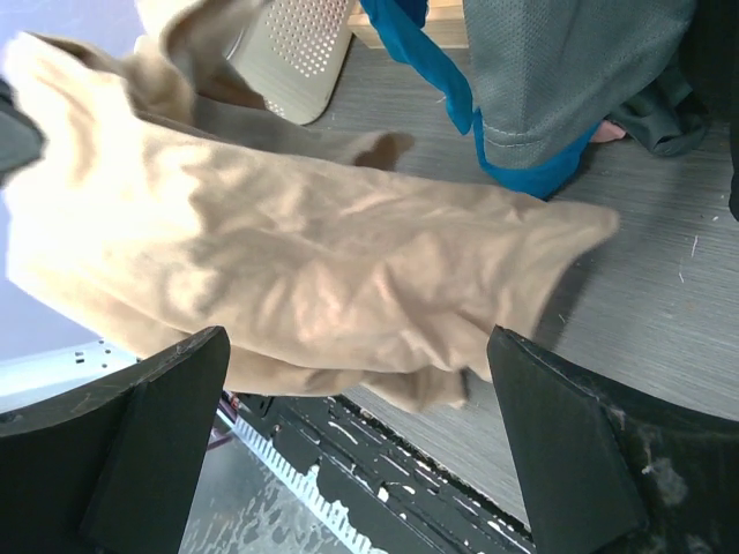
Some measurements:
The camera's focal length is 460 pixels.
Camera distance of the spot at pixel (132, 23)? Around 28.0 in.
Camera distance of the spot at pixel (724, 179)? Around 13.7 in.
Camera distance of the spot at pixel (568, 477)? Around 3.7 in.
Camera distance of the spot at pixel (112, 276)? Around 8.8 in.
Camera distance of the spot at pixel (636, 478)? Around 2.7 in.
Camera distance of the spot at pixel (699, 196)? Around 14.0 in.
